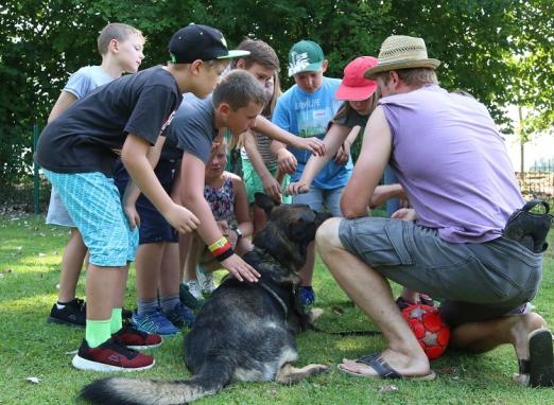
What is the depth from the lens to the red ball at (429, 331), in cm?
397.3
